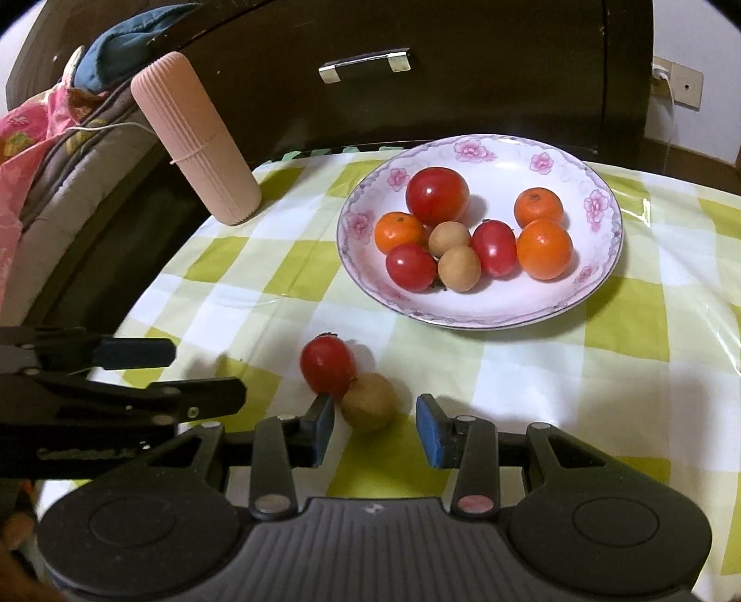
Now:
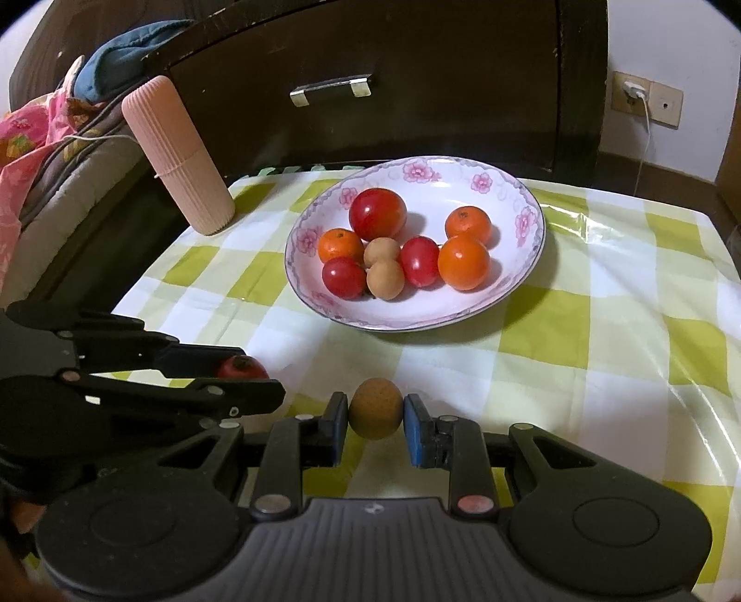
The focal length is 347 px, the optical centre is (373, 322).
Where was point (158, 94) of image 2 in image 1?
[173, 70]
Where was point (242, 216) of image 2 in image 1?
[270, 203]
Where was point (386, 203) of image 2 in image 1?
[450, 183]
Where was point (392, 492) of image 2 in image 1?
hidden
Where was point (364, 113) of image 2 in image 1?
[400, 91]
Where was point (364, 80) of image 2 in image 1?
[402, 54]
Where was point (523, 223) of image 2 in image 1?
[594, 207]
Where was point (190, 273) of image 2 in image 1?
[216, 268]
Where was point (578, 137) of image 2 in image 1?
[624, 118]
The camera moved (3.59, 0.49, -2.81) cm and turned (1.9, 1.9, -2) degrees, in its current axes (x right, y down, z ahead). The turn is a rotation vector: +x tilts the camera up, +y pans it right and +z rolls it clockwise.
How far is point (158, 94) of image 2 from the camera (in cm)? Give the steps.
Same point in image 1: (173, 70)
Lens distortion: too large to triangulate
Depth by eye ≈ 22.3 cm
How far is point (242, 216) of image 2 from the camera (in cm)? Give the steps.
Same point in image 1: (270, 203)
Lens distortion: too large to triangulate
Depth by eye ≈ 36.1 cm
